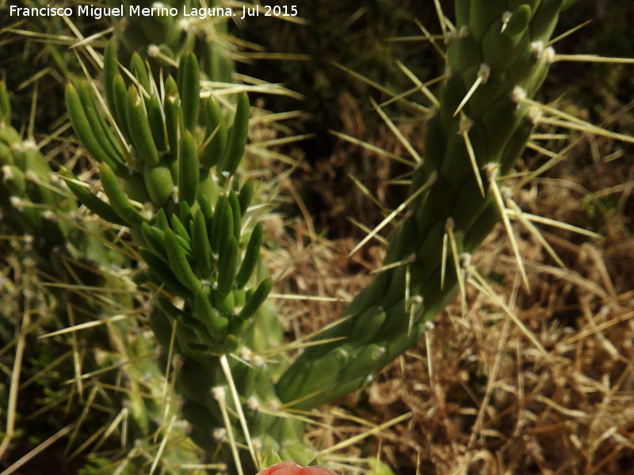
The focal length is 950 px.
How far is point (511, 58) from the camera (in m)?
0.445
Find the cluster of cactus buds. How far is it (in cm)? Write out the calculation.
Position in the image: (176, 192)
Endpoints: (112, 43), (238, 342)
Apparent size = sqrt((238 - 112)**2 + (342 - 43)**2) = 324 px
Actual size ~ 15.0 cm
Depth = focal length * actual size / apparent size = 950 * 15.0 / 324 = 44.0 cm
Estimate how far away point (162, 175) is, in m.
0.441
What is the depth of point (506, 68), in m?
0.449
